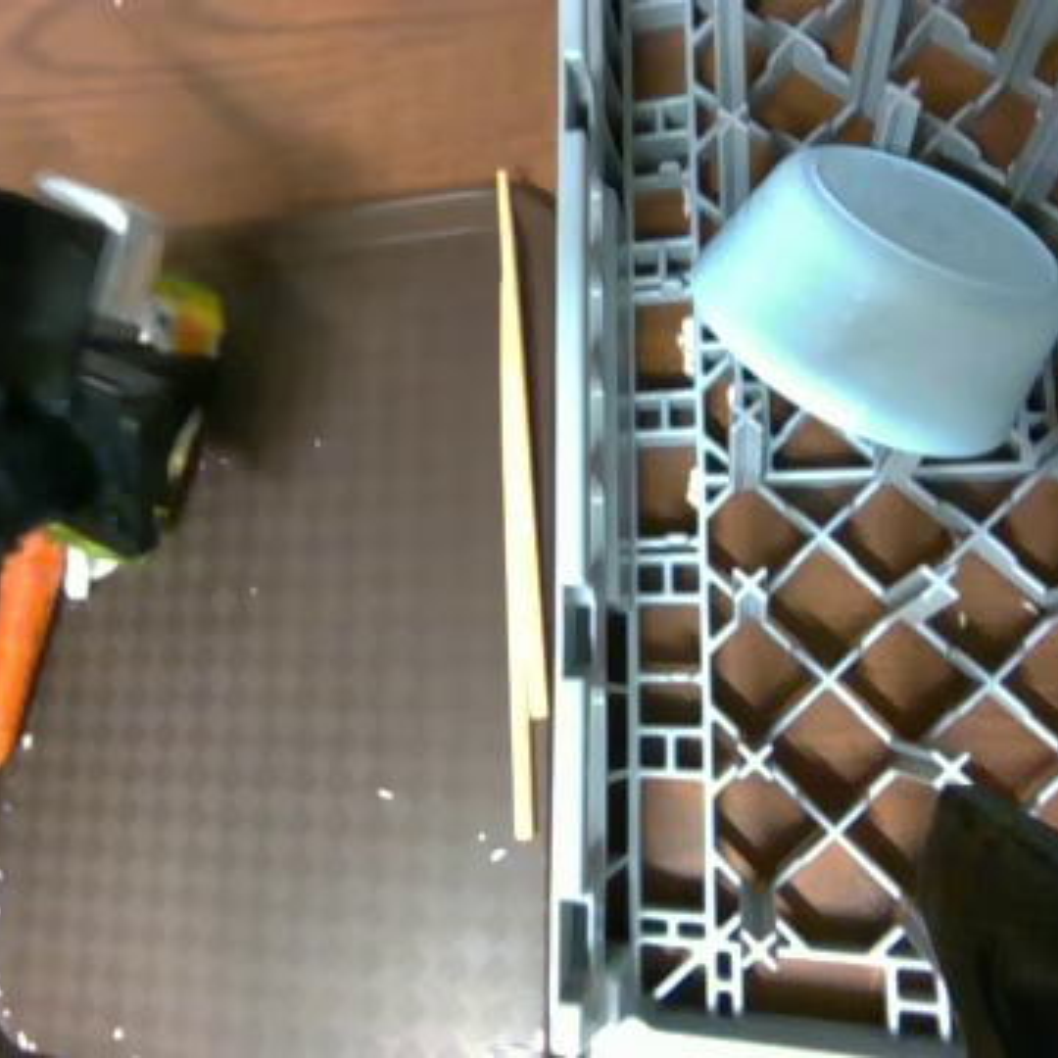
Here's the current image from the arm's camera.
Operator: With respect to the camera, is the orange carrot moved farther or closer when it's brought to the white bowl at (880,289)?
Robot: closer
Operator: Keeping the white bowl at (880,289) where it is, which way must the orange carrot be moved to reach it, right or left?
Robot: right
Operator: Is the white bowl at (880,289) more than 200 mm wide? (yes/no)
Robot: no
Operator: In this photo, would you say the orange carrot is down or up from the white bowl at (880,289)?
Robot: down
